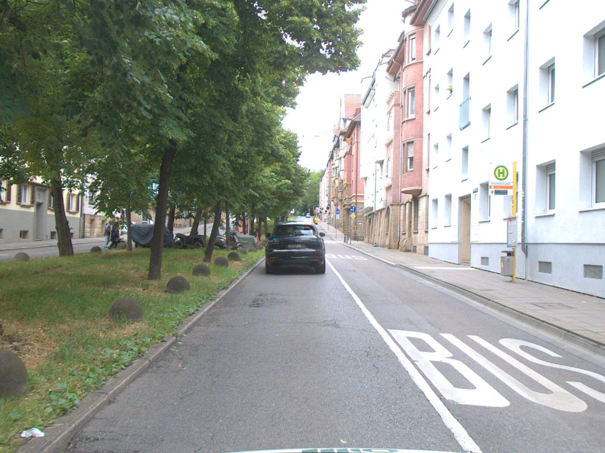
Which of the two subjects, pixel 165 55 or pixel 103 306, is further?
pixel 103 306

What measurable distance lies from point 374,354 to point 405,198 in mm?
36251

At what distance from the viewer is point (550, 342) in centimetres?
923

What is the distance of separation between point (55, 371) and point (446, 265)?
21845mm

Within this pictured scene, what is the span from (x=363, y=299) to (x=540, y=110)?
8.68 m

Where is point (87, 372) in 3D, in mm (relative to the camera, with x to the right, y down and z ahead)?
(-2047, 1325, 5885)

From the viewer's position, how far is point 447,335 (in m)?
9.13

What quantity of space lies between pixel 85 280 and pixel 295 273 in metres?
8.43

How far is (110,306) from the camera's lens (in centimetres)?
954

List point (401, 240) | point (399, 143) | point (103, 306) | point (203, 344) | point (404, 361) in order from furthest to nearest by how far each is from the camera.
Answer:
point (399, 143) → point (401, 240) → point (103, 306) → point (203, 344) → point (404, 361)

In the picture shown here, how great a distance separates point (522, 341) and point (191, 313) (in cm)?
519

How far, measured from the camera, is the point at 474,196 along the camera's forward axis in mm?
24179

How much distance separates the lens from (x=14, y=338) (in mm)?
6951

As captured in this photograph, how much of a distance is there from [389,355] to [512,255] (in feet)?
38.5

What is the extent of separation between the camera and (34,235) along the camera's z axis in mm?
42615

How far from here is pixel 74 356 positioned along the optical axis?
622cm

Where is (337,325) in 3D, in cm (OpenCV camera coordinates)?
(56, 152, 980)

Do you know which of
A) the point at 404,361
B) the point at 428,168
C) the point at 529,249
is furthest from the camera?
the point at 428,168

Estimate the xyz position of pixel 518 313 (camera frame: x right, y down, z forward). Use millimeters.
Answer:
(4140, 1596, 11614)

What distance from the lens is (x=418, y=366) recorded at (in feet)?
22.1

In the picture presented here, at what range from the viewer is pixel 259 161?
25657mm

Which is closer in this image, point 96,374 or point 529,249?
point 96,374

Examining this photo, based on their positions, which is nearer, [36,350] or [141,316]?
[36,350]
